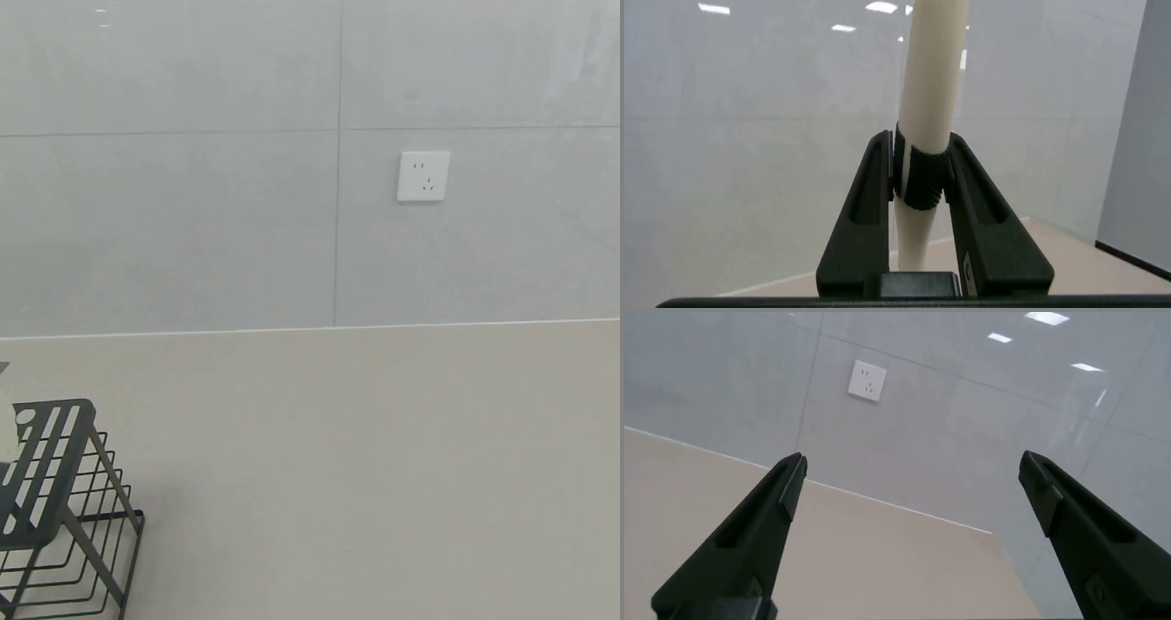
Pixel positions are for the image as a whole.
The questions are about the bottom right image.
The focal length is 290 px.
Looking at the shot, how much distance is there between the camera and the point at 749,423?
0.77m

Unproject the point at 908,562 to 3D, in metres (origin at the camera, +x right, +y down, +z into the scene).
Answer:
(0.022, 0.189, 0.557)

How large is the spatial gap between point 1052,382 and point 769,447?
0.76 metres

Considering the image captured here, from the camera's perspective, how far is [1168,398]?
2.328ft

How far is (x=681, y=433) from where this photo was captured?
0.79 metres

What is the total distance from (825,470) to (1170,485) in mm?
948

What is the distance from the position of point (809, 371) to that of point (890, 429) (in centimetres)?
25.4

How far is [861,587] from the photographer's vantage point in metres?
0.47

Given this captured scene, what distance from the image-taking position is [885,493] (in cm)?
81.8

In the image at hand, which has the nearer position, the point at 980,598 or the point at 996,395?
the point at 980,598

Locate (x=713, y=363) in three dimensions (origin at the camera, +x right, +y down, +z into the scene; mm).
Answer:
(-476, -265, 727)

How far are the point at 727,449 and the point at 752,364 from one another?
0.824ft

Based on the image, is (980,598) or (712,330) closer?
(980,598)

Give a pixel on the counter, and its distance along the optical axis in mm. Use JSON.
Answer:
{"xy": [861, 554], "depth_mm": 536}

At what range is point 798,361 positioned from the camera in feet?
2.35

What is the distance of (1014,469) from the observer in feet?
2.56

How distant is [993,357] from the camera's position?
2.274 feet
